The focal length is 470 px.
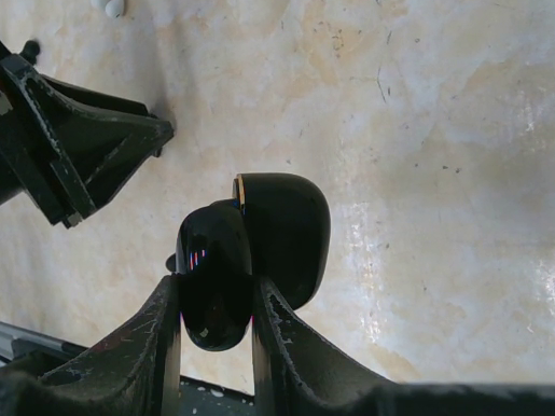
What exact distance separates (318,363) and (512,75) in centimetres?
15.7

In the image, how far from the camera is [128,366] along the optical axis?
0.252 feet

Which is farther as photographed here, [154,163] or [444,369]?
[154,163]

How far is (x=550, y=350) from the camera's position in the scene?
0.201m

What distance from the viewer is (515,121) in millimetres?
193

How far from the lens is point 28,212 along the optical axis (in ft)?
1.678

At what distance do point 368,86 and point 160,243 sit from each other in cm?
20.7

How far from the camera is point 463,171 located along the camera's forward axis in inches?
8.21

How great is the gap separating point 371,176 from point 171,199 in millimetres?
162

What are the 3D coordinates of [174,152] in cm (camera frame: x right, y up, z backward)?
(-7.4, 3.9, -32.6)

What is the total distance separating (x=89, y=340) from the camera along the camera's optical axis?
474mm

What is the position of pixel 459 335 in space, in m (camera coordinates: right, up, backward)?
(0.084, -0.060, -0.224)

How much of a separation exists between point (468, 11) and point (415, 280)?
12.1 cm

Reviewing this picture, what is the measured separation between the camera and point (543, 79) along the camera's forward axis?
0.604 ft

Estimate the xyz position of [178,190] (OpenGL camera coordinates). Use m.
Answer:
(-0.072, 0.013, -0.332)

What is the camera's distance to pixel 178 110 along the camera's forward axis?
31.6 centimetres

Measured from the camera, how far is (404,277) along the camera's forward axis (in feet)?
0.772

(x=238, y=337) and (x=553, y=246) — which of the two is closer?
(x=238, y=337)

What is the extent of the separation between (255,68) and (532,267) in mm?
170

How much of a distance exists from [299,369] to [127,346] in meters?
0.033

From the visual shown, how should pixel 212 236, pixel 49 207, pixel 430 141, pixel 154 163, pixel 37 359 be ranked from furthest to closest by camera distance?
1. pixel 37 359
2. pixel 154 163
3. pixel 49 207
4. pixel 430 141
5. pixel 212 236

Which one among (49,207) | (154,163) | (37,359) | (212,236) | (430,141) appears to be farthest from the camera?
(37,359)

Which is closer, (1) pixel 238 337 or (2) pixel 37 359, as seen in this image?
(1) pixel 238 337
